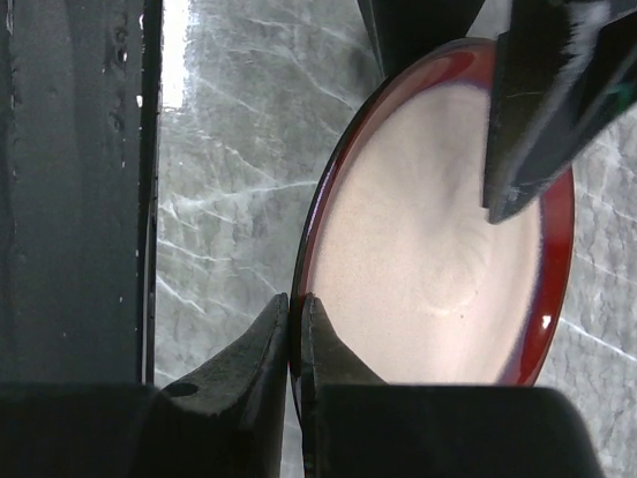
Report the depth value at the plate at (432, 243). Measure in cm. 20.8 centimetres
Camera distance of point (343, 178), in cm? 15.6 centimetres
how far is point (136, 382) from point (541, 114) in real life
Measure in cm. 23.8 centimetres
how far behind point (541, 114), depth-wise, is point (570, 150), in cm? 2.5 centimetres
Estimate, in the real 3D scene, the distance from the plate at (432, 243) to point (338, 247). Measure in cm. 6.1 centimetres
